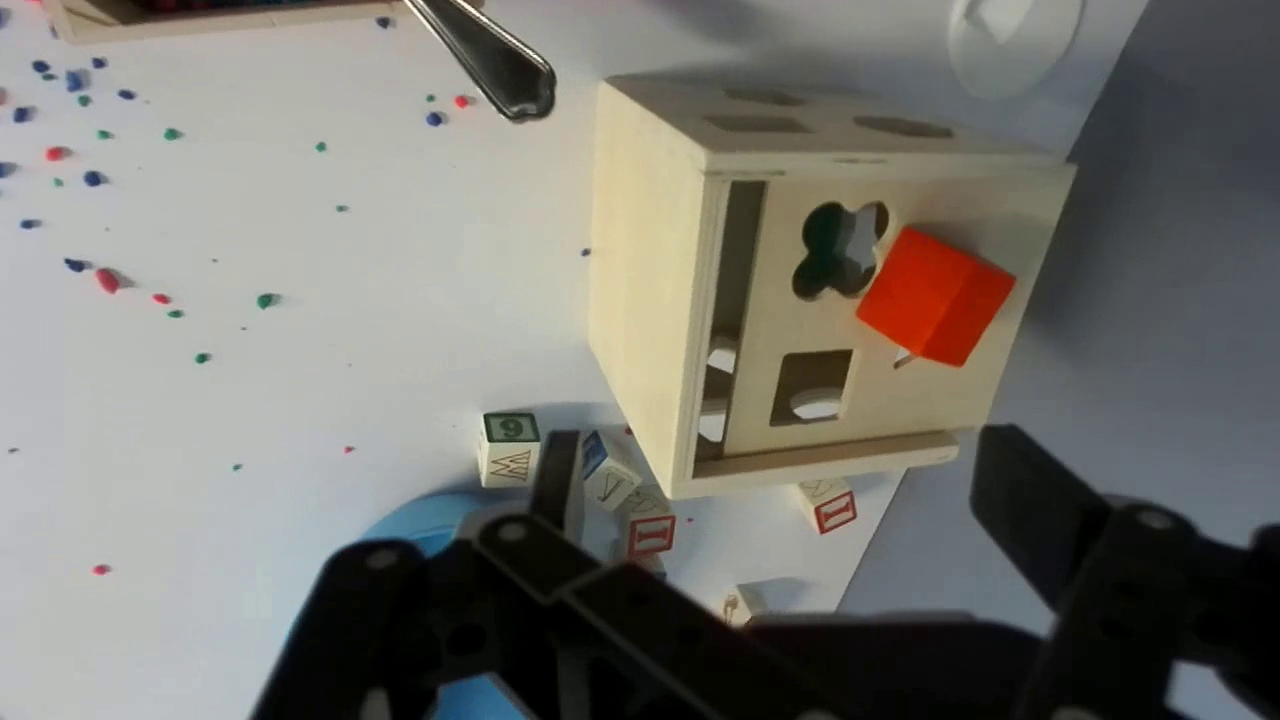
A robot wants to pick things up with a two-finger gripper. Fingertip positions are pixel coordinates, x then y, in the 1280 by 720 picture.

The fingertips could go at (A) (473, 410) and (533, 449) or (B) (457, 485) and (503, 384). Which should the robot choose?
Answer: A

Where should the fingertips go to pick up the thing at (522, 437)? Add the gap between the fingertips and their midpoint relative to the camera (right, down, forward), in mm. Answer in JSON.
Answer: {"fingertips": [[454, 391], [543, 476]], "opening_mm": 81, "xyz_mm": [-82, 40, 415]}

